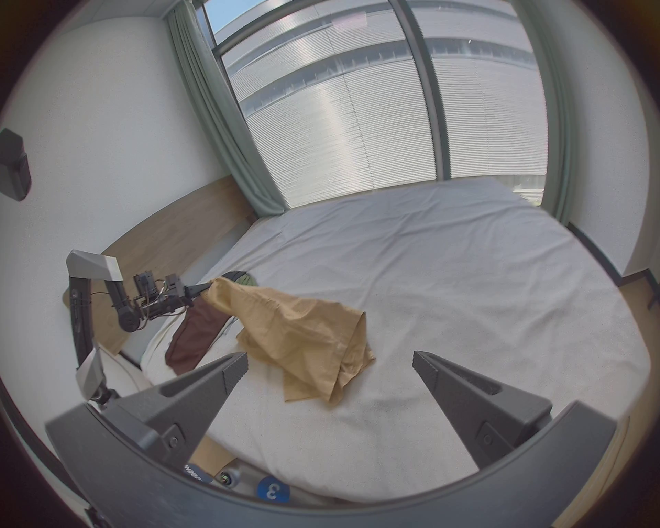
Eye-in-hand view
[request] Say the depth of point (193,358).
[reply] 0.479 m
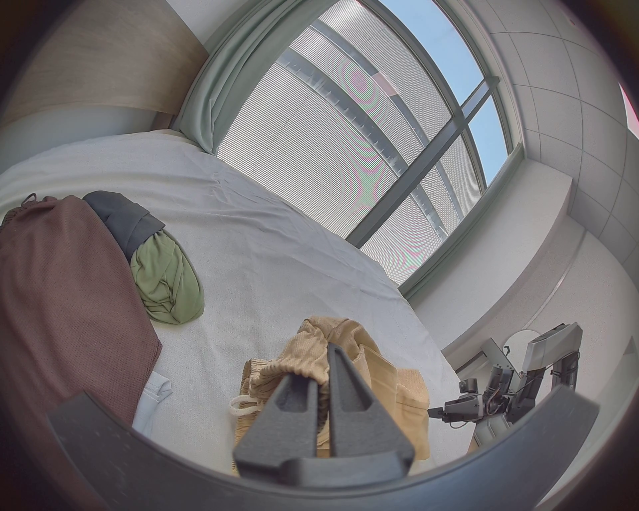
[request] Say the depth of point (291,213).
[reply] 0.933 m
